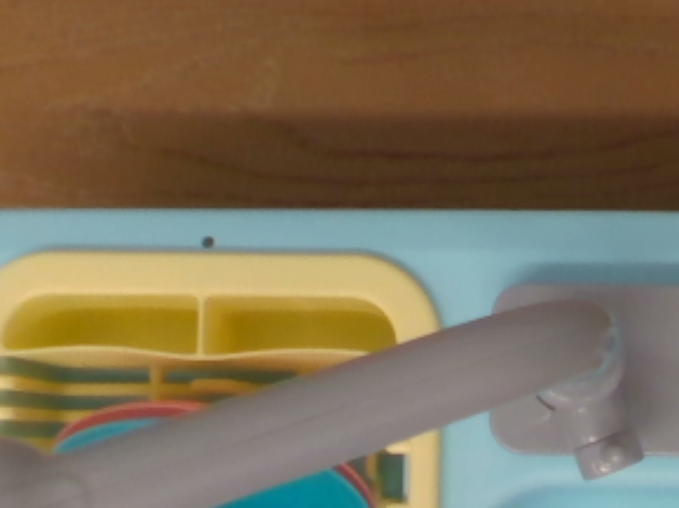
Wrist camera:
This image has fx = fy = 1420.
Question: i need the depth for the spot at 621,373
Measure in cm. No need to be exact.
Answer: 36

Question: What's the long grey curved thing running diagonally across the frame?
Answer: A toy sink's faucet.

Question: What's the camera depth reading for the grey faucet seen at 239,441, in cm? No need to be exact.
Answer: 25

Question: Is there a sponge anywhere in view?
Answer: No, none visible.

Question: How much farther from the camera is the spot at 52,143 than the spot at 298,448, in cm? No need to be exact.
Answer: 32

Question: Does the spot at 450,179 lie farther from the camera than the spot at 155,261? (yes/no)
Answer: Yes

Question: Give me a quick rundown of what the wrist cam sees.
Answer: A light blue toy sink sits against a brown wood-grain surface. A grey faucet stretches across the view, over a yellow dish rack holding something round and blue with a red rim. No gripper fingers are visible.

